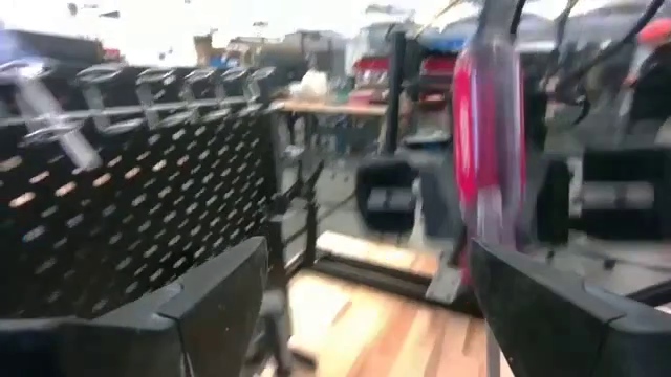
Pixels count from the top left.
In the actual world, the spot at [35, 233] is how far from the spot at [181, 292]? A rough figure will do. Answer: 25 centimeters.
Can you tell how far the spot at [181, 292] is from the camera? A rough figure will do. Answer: 7 centimeters.
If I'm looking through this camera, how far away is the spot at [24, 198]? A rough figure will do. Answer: 23 centimeters.
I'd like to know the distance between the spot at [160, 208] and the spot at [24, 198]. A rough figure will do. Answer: 10 centimeters.
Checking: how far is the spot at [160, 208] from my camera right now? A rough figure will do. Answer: 32 centimeters.
